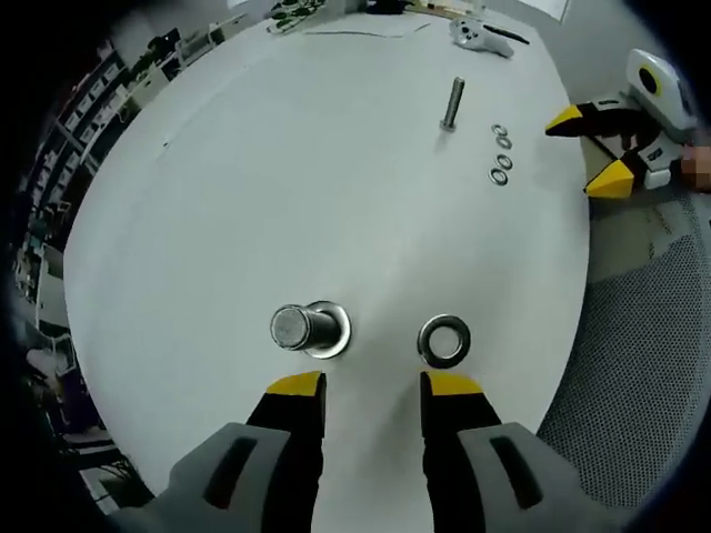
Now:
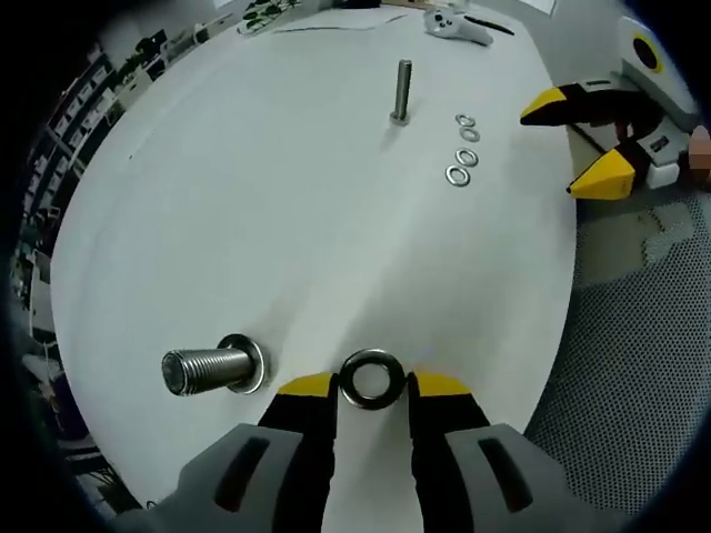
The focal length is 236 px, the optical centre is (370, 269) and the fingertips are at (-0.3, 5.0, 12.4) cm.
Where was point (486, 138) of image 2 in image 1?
[516, 145]
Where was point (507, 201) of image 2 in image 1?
[535, 198]
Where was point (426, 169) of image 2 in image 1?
[472, 171]
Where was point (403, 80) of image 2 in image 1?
[456, 94]
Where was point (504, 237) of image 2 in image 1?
[535, 227]
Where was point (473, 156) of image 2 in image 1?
[508, 160]
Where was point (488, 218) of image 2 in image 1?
[522, 211]
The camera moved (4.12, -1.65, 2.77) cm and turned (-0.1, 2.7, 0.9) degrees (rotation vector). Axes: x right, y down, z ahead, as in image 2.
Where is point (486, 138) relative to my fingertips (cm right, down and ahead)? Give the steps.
Match in image 1: (516, 145)
Lens distortion: too large to triangulate
Estimated depth ≈ 17.2 cm
Right of the camera ≈ 10.6 cm
Down from the camera ≈ -12.0 cm
Offset = (right, down, depth) - fingertips = (10.6, -12.0, 17.2) - (-0.3, 5.0, 12.4) = (10.9, -17.0, 4.8) cm
Between the fingers? no
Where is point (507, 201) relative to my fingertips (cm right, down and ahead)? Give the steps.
Match in image 1: (535, 198)
Lens distortion: too large to triangulate
Estimated depth ≈ 15.3 cm
Right of the camera ≈ 10.5 cm
Down from the camera ≈ -5.2 cm
Offset = (right, down, depth) - fingertips = (10.5, -5.2, 15.3) - (-0.3, 5.0, 12.4) = (10.8, -10.2, 2.9) cm
Between the fingers? no
